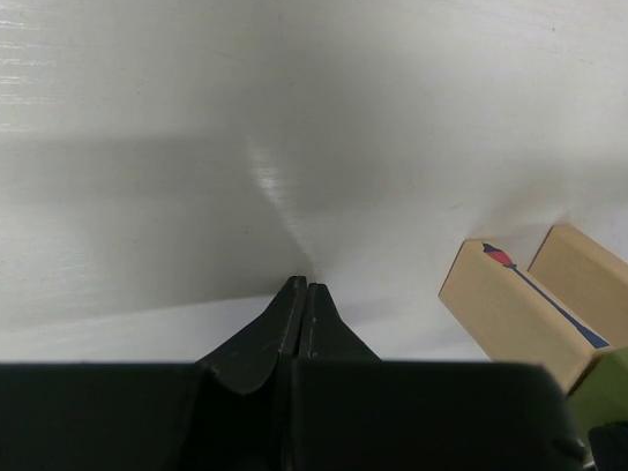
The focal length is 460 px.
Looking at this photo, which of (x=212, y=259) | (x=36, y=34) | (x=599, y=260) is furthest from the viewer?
(x=599, y=260)

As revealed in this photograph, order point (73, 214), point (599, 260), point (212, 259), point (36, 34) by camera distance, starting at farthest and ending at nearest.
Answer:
point (599, 260) > point (212, 259) > point (73, 214) > point (36, 34)

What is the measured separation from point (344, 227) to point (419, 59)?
5.4 centimetres

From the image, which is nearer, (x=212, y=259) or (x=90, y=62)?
(x=90, y=62)

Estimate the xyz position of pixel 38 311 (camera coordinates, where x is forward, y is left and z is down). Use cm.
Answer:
(12.1, 7.3, 2.0)

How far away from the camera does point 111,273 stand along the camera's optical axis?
0.123 m

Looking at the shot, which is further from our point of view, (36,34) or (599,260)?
(599,260)

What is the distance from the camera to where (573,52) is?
0.457 ft

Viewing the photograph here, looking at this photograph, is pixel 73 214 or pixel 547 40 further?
pixel 547 40

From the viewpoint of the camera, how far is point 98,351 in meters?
0.136

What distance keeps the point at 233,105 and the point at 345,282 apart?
0.246 feet

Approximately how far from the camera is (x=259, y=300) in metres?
0.149

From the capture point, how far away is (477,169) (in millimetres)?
152

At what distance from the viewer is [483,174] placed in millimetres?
155

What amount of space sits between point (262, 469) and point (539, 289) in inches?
4.75

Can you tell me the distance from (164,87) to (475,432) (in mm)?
96

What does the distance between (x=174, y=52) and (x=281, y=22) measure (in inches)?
0.97

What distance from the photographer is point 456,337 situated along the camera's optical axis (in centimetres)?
20.8

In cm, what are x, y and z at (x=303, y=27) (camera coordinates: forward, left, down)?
(10.5, 0.2, -4.8)

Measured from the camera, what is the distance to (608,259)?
0.173 m

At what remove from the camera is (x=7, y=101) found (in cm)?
9.2

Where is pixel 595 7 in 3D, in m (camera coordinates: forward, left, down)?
(0.133, -0.084, -0.068)

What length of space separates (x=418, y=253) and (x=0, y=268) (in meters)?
0.127
